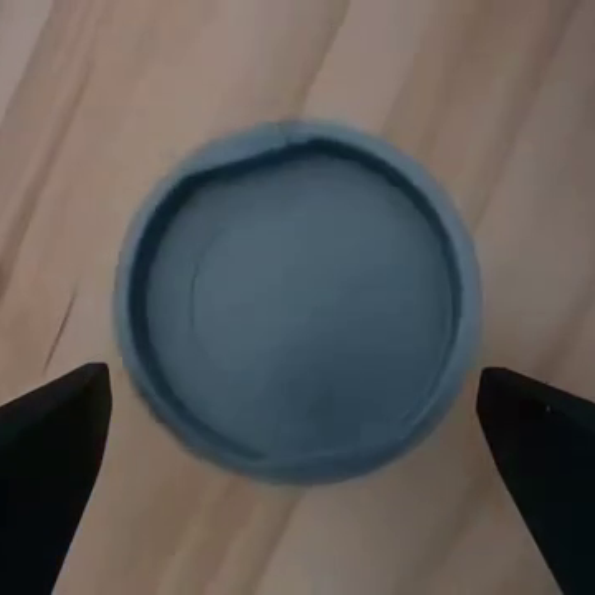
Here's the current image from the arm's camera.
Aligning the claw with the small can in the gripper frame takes 3 mm left and 23 mm up.
